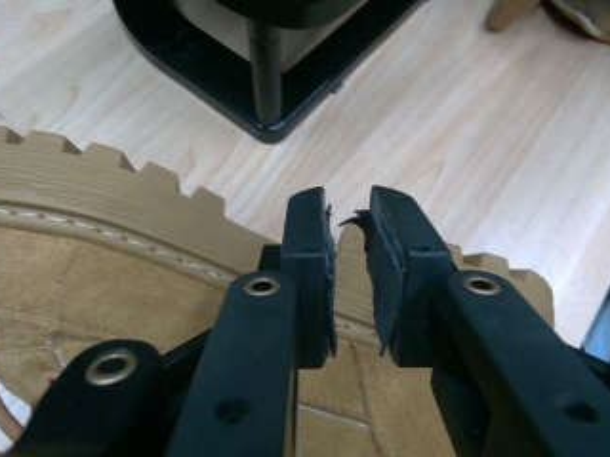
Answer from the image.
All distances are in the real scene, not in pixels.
Between the point at [586, 298] and the point at [60, 37], how far is it?
39.1 centimeters
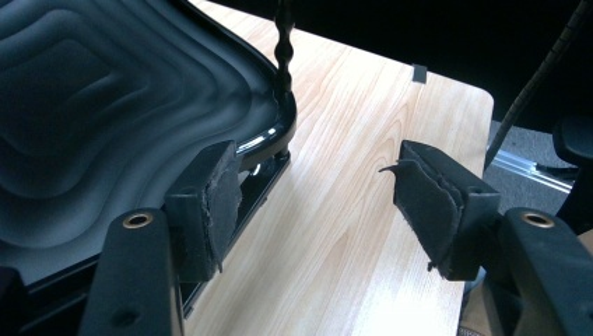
Between the point at [280, 87] and the point at [76, 256], how far is it?
19.7 centimeters
